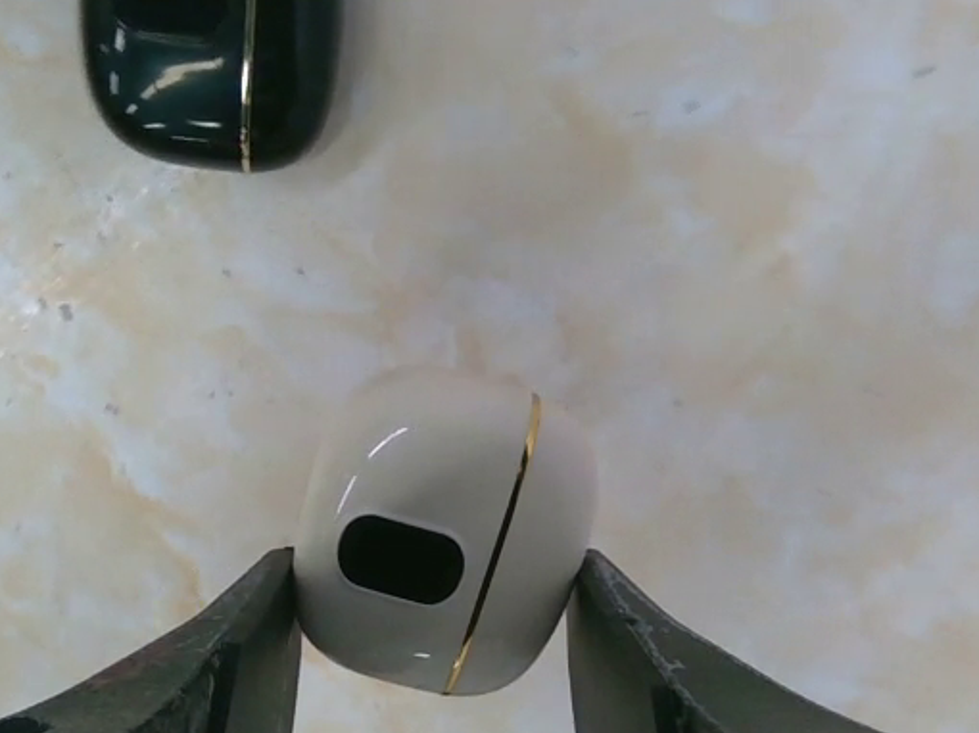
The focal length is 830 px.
The cream charging case at (452, 486) width in cm? Answer: The cream charging case at (452, 486): about 4.3 centimeters.
What depth would a depth sensor at the camera report for the cream charging case at (452, 486) in cm? Answer: 12.0 centimeters or so.
